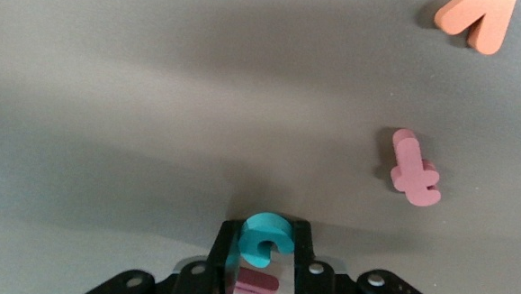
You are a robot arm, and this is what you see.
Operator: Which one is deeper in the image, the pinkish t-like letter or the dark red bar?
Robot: The dark red bar
